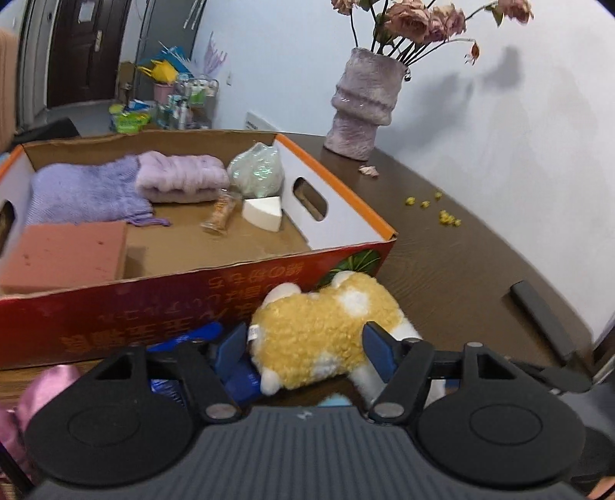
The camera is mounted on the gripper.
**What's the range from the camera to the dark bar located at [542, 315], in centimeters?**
~30.8 centimeters

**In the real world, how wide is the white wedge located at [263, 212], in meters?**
~0.042 meters

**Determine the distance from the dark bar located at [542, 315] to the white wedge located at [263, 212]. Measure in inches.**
~16.1 inches

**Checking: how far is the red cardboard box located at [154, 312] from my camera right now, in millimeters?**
~132 millimeters

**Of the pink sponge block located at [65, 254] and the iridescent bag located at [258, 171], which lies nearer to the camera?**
the pink sponge block

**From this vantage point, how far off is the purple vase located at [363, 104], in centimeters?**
~50.1 centimeters

